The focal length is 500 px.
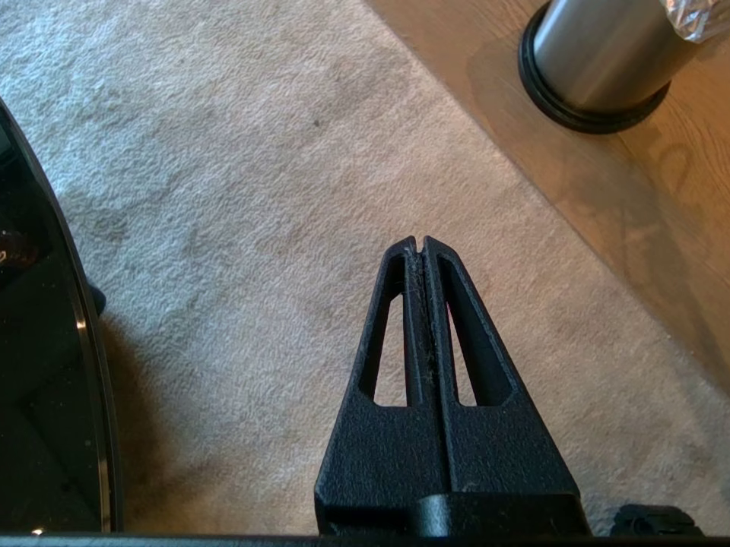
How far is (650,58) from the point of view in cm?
59.1

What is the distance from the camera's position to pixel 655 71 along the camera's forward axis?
61.4 centimetres

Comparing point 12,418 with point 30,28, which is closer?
point 12,418

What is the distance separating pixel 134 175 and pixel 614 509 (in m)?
0.801

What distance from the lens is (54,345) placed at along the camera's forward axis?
24.6 centimetres

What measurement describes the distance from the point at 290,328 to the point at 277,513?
0.784ft

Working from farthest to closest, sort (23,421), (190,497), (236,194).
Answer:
(236,194)
(190,497)
(23,421)

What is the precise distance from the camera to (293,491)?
25.21 inches

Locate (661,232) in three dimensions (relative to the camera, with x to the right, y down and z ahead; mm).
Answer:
(427, -58, 704)

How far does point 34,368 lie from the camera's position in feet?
0.801

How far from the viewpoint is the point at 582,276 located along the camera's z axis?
2.262ft

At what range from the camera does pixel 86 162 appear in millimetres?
732

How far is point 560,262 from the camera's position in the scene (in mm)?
694

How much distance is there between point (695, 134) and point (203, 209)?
733 millimetres

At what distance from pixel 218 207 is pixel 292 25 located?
30.7 centimetres

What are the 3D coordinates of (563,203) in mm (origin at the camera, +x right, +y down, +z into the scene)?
(286, -101, 714)

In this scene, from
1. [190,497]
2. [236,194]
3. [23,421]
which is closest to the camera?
[23,421]

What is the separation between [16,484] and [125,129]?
24.52 inches

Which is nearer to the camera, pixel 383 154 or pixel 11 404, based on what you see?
pixel 11 404

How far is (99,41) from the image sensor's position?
0.768 metres

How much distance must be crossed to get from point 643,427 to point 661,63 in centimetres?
46.6

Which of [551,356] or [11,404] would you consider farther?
[551,356]

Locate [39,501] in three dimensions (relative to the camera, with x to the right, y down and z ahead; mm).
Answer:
(-152, 107, 232)
